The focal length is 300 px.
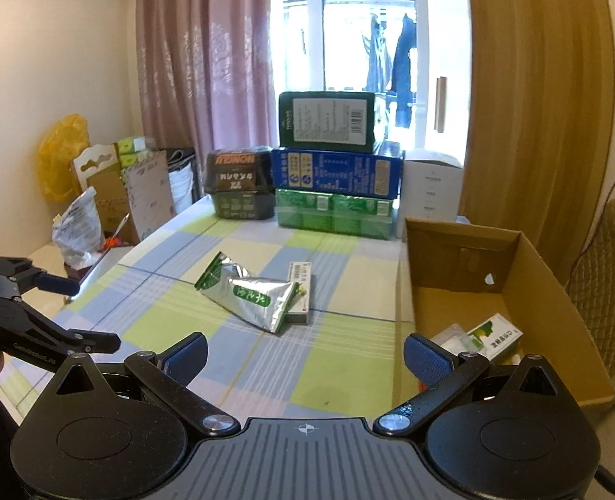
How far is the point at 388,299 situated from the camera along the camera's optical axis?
0.486 meters

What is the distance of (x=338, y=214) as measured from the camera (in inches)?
25.86

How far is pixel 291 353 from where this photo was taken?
394 mm

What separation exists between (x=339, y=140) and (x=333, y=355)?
41.5 cm

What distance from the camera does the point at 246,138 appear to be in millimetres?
1690

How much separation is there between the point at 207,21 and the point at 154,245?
152.9 centimetres

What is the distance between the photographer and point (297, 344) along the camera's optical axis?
41.0cm

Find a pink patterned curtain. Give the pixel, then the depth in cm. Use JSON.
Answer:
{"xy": [202, 78], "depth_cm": 151.4}

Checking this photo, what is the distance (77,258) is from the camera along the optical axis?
101.0 cm

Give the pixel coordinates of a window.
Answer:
[347,38]

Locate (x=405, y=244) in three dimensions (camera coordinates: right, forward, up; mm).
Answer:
(129, 383, 8)

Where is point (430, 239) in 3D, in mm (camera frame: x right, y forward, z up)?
(197, 457, 17)

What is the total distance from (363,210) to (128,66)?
86.51 inches

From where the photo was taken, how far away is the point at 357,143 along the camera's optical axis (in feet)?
1.893

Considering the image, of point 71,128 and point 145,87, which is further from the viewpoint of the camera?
point 145,87

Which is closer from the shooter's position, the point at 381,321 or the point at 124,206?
the point at 381,321

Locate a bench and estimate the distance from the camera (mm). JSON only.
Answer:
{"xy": [347, 371], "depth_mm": 363}

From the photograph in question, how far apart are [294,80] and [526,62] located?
1.385 m

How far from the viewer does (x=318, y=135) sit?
593 mm

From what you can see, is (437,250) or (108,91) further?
(108,91)

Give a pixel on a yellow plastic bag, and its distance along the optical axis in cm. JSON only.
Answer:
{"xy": [64, 154], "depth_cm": 115.6}
